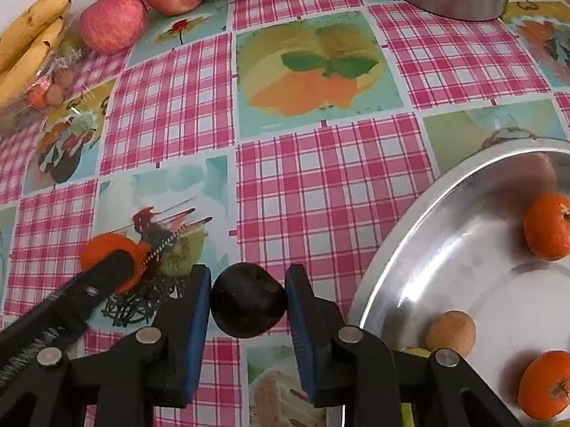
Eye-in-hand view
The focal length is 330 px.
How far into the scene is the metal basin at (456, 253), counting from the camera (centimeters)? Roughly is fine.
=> 14 cm
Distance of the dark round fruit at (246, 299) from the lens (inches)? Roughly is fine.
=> 4 in
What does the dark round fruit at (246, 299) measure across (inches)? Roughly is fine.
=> 1 in
